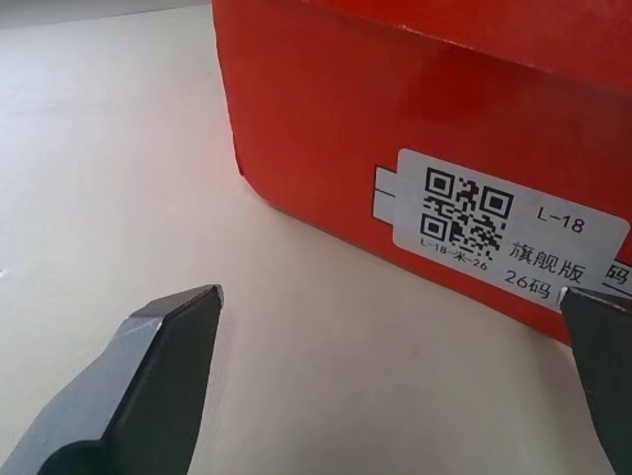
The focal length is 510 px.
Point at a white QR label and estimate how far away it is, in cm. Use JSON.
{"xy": [504, 227], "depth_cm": 10.8}
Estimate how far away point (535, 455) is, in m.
0.103
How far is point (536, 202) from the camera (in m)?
0.099
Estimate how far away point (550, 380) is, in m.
0.115
